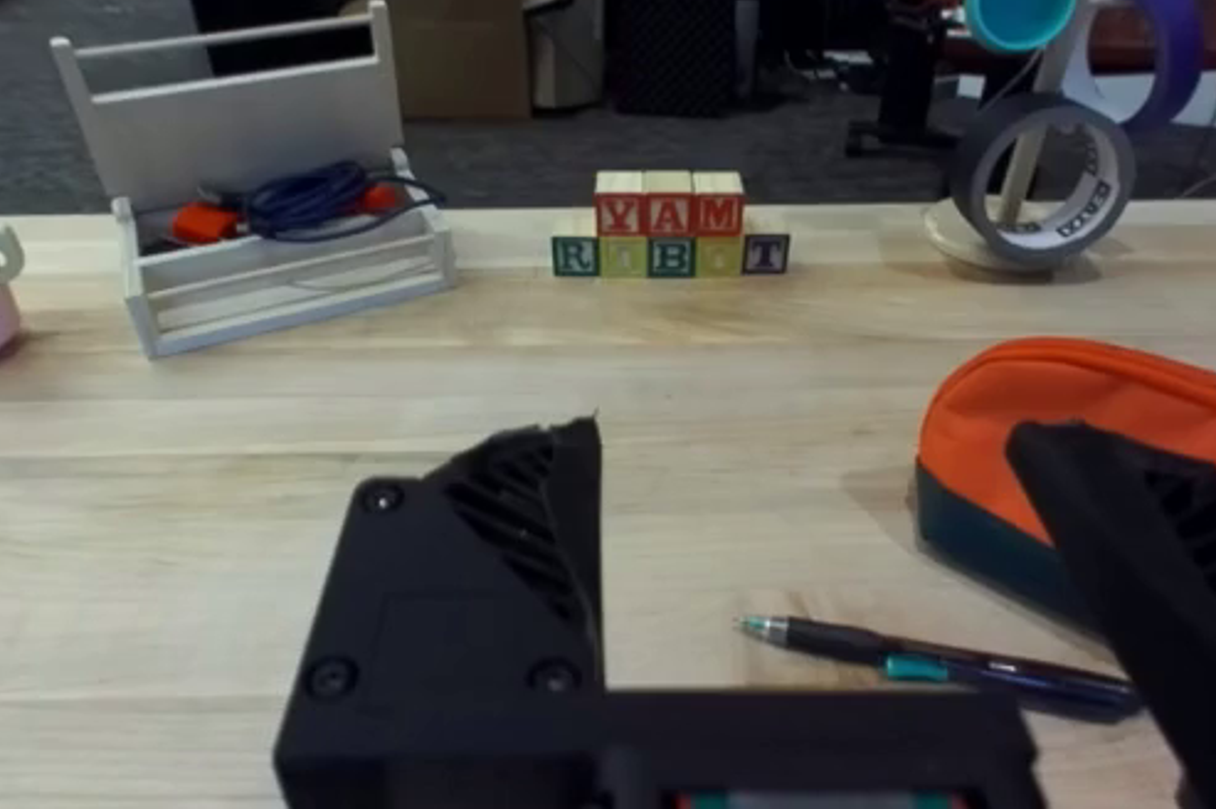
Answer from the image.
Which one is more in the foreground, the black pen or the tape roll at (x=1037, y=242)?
the black pen
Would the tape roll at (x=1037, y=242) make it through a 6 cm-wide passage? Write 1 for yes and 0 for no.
0
